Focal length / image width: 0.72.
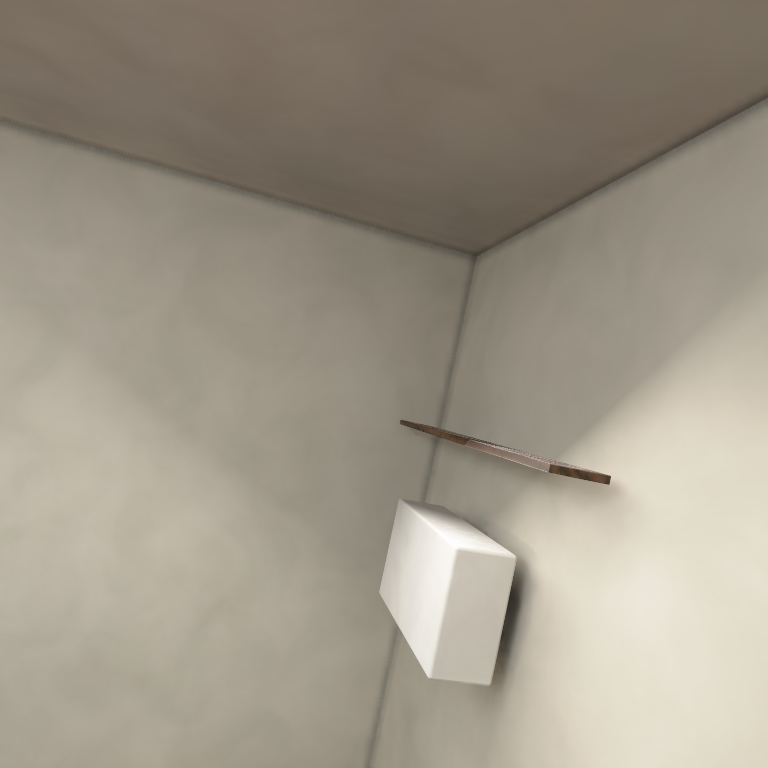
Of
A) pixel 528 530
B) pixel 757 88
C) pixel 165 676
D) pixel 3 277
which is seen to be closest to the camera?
pixel 757 88

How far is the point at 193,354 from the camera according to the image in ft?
7.422

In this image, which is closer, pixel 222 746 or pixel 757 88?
pixel 757 88

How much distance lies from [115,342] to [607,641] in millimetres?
1948

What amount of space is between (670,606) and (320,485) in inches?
61.09

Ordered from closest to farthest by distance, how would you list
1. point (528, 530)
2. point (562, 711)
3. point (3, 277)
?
point (562, 711)
point (528, 530)
point (3, 277)

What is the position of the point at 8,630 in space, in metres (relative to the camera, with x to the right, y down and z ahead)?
(-1.411, 0.926, 2.127)

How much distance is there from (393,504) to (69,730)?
1.516 metres

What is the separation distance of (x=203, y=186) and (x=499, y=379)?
1.394 metres

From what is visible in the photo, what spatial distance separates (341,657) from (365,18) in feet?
7.518

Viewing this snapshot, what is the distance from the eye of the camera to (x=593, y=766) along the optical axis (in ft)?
3.784

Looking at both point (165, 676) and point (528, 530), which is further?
point (165, 676)

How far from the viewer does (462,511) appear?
2067mm

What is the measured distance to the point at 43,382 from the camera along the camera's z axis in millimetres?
2143

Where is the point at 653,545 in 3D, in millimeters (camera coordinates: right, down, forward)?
(536, 321, 1126)

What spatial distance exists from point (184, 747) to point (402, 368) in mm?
1772

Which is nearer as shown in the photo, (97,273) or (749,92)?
(749,92)

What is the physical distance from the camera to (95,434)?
218.6cm

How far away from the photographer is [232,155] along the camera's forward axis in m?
1.961

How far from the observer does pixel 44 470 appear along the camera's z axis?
7.046 feet

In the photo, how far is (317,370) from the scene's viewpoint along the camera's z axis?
7.785ft

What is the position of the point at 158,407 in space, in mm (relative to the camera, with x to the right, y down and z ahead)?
(-891, 93, 2235)

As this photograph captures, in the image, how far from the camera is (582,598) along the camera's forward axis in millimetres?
1302
